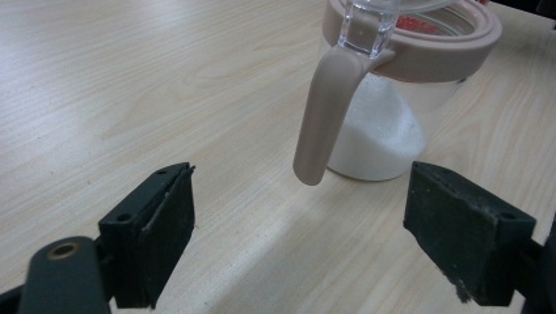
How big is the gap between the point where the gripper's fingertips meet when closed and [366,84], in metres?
0.055

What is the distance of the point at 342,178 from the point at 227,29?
0.210 m

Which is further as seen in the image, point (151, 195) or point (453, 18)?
point (453, 18)

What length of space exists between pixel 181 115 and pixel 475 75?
0.277 m

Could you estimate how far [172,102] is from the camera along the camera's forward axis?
0.706 ft

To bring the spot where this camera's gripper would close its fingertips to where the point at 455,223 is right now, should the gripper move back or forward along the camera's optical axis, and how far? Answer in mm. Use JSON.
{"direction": "back", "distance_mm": 41}

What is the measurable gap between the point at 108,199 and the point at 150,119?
0.067m

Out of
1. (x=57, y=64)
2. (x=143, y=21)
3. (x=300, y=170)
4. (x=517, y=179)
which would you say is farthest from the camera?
(x=143, y=21)

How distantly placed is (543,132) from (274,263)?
240mm

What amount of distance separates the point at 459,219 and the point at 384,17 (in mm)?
75

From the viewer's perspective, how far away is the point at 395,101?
0.138 metres

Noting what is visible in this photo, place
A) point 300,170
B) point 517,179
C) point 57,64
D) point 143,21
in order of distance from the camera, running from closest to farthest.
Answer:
point 300,170 < point 517,179 < point 57,64 < point 143,21

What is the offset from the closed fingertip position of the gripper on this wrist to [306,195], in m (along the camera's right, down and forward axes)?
(0.007, 0.016, 0.057)

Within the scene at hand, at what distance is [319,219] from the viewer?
0.529ft

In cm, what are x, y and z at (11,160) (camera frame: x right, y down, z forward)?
(-16.1, 0.2, 17.0)

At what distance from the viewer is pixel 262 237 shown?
0.152 meters

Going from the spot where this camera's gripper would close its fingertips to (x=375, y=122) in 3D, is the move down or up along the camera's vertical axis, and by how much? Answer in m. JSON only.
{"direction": "up", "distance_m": 0.026}

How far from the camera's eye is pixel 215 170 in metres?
0.177

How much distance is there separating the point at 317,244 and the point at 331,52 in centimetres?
9.6

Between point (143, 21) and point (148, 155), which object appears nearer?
point (148, 155)

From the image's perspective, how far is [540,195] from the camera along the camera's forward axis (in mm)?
184

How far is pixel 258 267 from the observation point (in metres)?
0.141

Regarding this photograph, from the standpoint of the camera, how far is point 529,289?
0.060m

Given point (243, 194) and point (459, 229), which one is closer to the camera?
point (459, 229)

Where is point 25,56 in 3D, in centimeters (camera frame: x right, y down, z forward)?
(-21.4, -8.5, 23.9)

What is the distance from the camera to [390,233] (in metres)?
0.159

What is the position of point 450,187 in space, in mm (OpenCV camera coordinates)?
(46, 8, 76)
